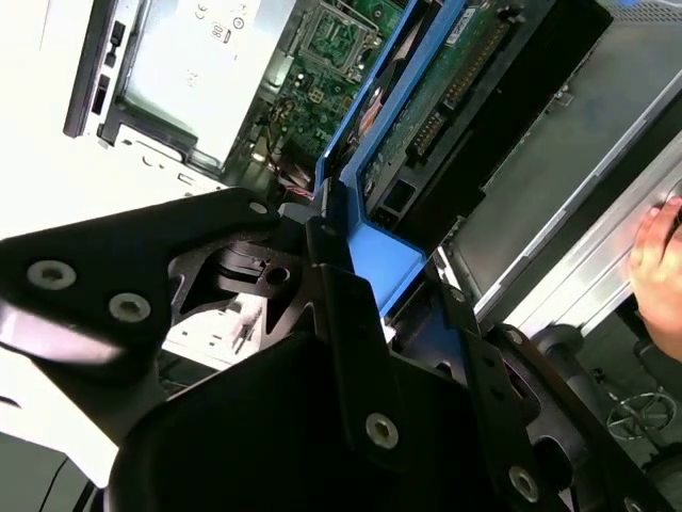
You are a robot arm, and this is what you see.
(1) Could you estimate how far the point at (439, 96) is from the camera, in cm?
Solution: 12.2 cm.
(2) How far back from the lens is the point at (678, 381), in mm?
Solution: 757 mm.
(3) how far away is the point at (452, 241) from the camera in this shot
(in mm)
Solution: 487 mm.
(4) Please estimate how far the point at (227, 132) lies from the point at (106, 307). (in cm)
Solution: 24.7 cm.
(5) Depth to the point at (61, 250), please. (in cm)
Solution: 7.1 cm.
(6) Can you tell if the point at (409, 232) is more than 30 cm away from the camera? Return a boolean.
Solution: False
